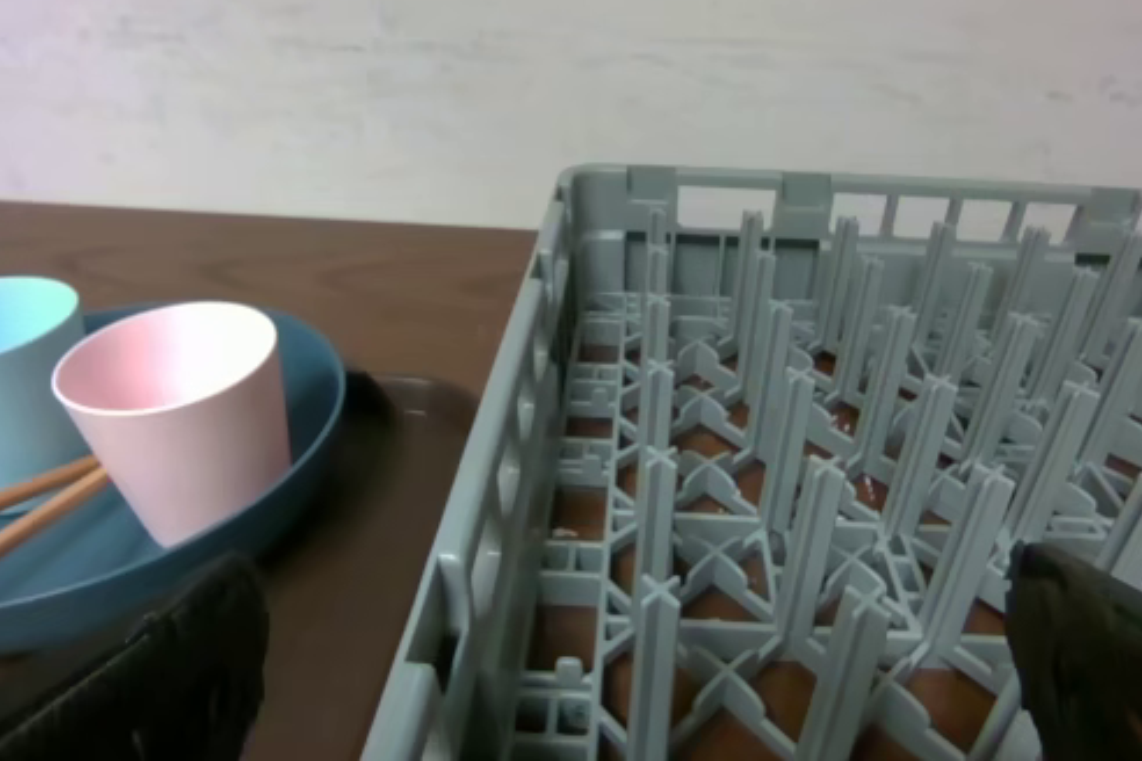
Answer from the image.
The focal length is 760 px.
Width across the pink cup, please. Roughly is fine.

7cm

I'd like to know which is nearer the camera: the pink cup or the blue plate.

the pink cup

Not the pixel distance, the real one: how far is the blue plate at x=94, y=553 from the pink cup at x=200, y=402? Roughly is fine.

11cm

